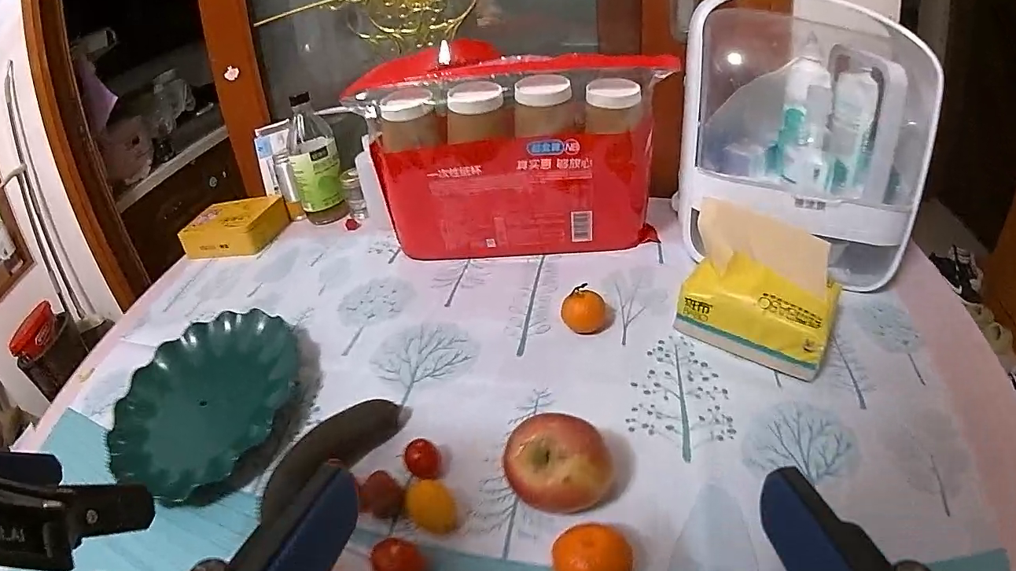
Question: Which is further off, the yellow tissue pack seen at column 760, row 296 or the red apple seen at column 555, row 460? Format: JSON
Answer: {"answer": "yellow tissue pack"}

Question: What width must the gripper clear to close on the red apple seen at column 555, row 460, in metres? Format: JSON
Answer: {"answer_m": 0.066}

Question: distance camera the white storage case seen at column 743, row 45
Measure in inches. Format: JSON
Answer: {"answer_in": 15.2}

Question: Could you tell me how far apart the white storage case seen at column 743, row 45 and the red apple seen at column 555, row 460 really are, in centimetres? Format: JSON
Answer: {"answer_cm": 41.3}

